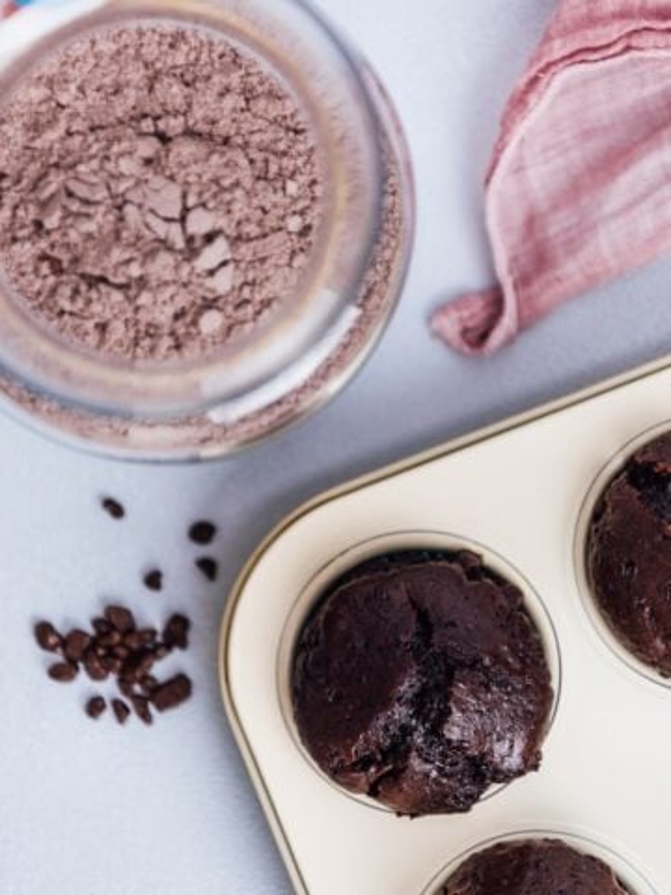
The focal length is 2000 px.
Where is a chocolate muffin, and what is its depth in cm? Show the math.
Pixel: (422, 683)
Edges: (369, 562), (472, 806)
Span in pixels = √((472 - 369)² + (806 - 562)²) = 265 px
True span ≈ 6.7 cm
Depth = focal length × true span / span in pixels = 2000 × 6.7 / 265 = 50.6 cm
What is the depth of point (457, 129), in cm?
54.9
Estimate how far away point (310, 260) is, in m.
0.458
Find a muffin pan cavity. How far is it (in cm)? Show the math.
Pixel: (416, 558)
Edges: (282, 636), (547, 614)
Span in pixels = √((547 - 282)² + (636 - 614)²) = 266 px
True span ≈ 7.0 cm
Depth = focal length × true span / span in pixels = 2000 × 7.0 / 266 = 52.6 cm
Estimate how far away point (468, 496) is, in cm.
53.0
